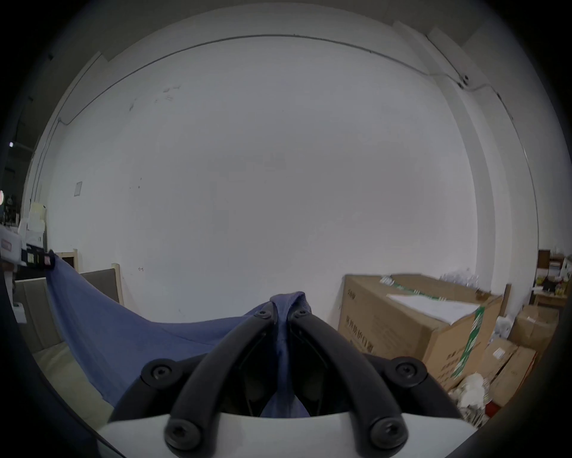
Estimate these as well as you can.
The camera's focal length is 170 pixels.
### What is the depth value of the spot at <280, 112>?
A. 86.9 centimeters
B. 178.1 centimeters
A. 86.9 centimeters

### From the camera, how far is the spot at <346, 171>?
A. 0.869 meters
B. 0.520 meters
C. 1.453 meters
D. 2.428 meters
A. 0.869 meters

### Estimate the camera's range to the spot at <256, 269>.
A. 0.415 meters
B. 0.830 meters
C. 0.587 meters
B. 0.830 meters

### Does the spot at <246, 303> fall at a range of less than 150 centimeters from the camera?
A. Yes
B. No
A. Yes

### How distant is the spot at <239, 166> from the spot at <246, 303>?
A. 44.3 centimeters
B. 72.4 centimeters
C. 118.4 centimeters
B. 72.4 centimeters

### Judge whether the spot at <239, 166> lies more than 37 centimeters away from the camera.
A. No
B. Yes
B. Yes

